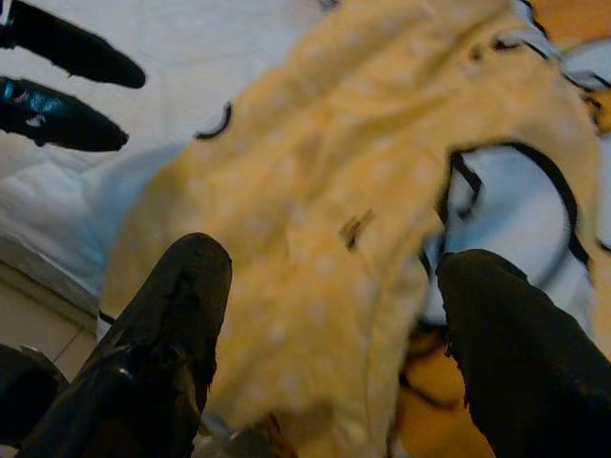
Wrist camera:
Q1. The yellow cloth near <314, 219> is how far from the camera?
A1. 0.238 m

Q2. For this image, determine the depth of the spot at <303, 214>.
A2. 0.248 m

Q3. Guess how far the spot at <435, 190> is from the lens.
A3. 0.194 m

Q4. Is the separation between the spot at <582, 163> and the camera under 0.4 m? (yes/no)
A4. yes

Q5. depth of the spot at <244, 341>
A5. 0.220 m

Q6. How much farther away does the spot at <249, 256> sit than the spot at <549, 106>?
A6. 0.047 m

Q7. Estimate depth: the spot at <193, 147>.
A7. 0.295 m

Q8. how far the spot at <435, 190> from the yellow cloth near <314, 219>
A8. 0.076 m

